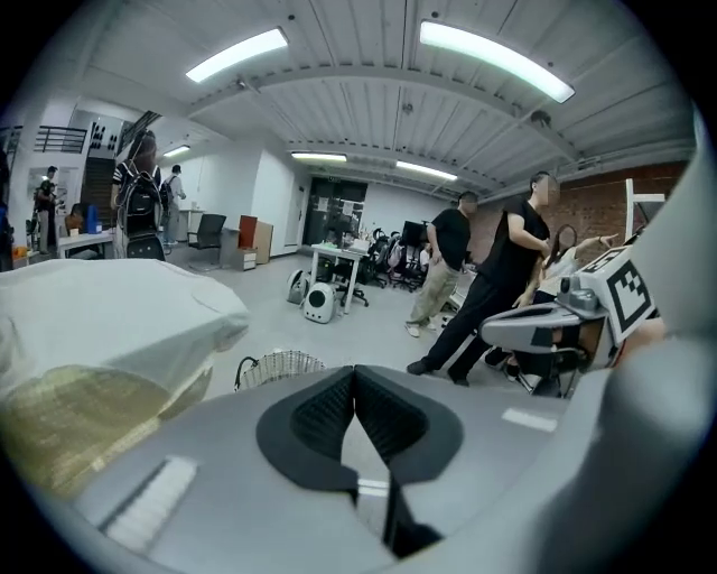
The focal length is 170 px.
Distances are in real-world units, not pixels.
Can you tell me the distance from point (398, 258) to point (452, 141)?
2.323 m

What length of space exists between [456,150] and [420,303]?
8.970ft

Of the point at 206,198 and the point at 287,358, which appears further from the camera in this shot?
the point at 206,198

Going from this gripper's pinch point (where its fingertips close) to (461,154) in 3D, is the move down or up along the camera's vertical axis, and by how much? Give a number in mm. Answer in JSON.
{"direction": "up", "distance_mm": 2322}

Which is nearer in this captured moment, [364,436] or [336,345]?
[364,436]

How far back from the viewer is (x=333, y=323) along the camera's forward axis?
182.5 cm

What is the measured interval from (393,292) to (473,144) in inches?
118.31

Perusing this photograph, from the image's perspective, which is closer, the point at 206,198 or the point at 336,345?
the point at 336,345

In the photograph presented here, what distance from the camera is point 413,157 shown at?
2.855 m

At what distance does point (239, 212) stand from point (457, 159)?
4.417 m

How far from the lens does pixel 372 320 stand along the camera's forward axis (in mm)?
2065

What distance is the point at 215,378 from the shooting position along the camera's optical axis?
31.78 inches

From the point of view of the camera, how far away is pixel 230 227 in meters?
3.033

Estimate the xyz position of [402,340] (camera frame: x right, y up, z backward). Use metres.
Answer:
(0.545, -0.637, -1.748)

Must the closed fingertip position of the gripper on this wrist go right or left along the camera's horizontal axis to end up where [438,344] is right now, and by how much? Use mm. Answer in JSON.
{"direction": "right", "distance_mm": 679}

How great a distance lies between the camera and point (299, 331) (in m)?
1.552

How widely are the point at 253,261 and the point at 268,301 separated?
142.9 centimetres

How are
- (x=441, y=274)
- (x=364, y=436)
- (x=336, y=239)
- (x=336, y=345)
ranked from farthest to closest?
(x=336, y=239) → (x=441, y=274) → (x=336, y=345) → (x=364, y=436)

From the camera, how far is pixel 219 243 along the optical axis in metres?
2.572

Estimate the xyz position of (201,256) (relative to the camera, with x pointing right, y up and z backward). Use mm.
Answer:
(-3174, 541, -2826)

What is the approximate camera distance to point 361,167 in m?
3.739

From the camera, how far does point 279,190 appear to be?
358.8 cm

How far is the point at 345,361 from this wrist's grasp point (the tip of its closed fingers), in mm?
1318

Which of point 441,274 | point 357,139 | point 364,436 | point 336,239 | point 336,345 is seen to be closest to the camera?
point 364,436

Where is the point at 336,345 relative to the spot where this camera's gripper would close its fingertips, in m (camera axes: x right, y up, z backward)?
(-0.152, -0.522, -1.350)

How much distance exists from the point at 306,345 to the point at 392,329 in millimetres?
1049

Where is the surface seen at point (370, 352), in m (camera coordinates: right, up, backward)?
(0.158, -0.638, -1.454)
